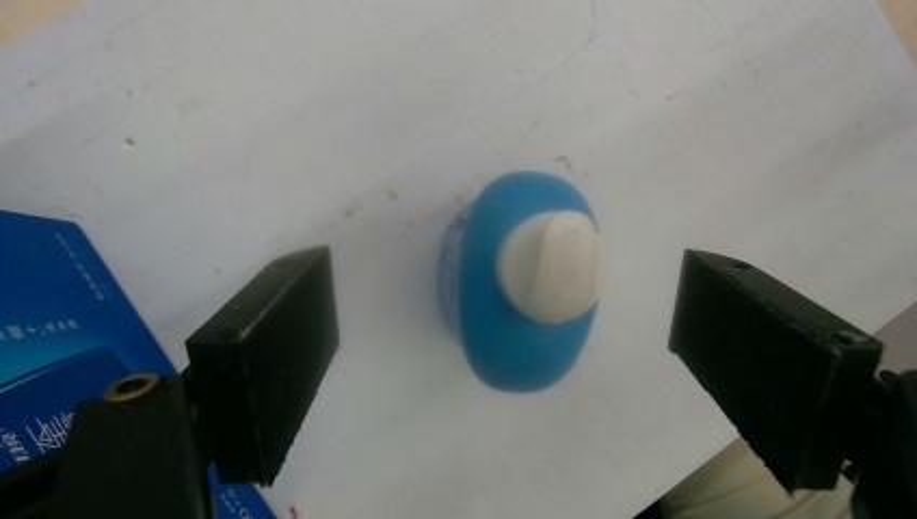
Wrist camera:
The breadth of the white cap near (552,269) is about 31 mm.
